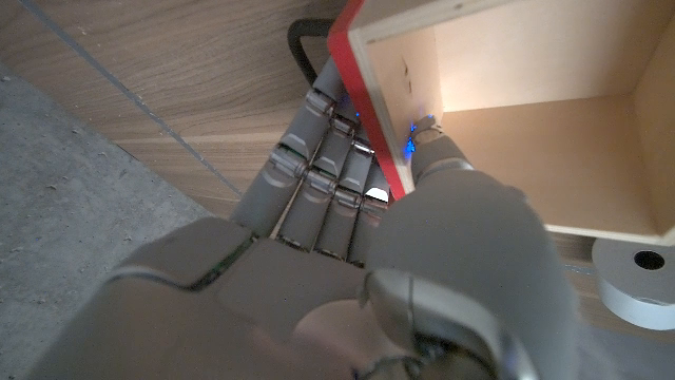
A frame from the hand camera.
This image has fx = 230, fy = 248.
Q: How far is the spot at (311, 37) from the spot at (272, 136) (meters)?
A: 0.138 m.
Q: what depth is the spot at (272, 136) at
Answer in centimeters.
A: 29.3 cm.
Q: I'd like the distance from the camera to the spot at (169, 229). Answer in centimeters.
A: 58.1 cm.
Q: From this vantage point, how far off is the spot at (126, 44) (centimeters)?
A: 24.3 cm.
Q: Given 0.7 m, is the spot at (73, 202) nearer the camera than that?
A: Yes.
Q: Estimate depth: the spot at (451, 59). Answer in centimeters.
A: 15.0 cm.
